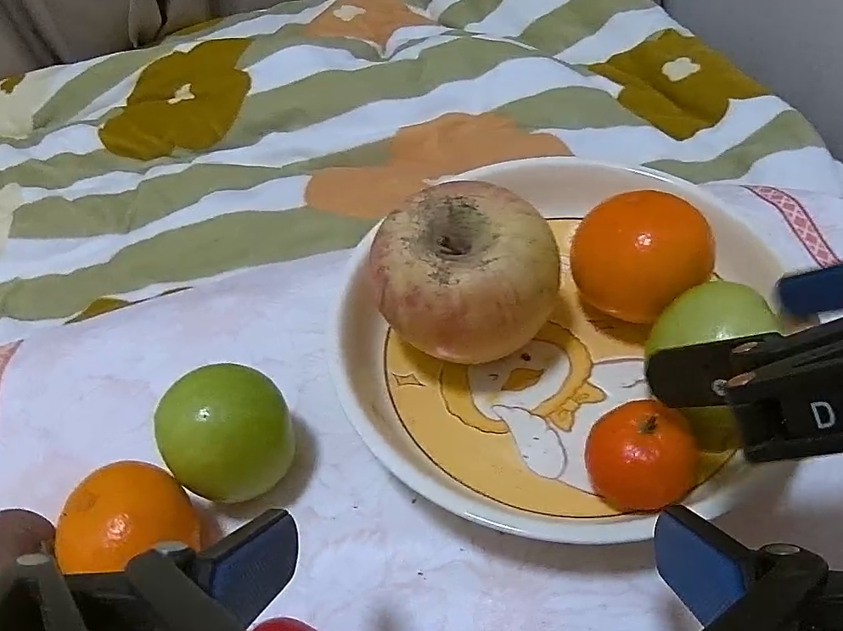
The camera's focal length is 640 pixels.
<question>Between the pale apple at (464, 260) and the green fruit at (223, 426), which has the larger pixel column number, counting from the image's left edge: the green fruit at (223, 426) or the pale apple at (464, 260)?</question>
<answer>The pale apple</answer>
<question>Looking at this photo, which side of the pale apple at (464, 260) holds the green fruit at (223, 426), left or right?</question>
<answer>Left</answer>
